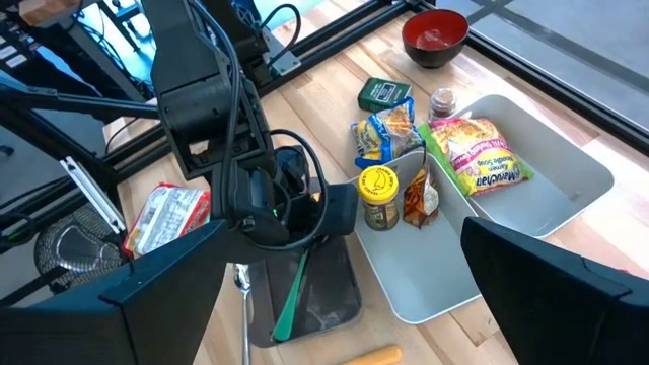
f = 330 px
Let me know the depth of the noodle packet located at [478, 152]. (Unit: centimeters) around 43.7 centimeters
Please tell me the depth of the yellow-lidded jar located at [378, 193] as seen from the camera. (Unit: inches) around 15.5 inches
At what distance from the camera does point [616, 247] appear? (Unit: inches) around 16.1 inches
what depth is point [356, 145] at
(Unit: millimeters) around 575 millimeters
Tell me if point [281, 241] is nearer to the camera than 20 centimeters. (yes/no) no
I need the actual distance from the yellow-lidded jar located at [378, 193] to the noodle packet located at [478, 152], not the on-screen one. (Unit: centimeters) around 15.5 centimeters
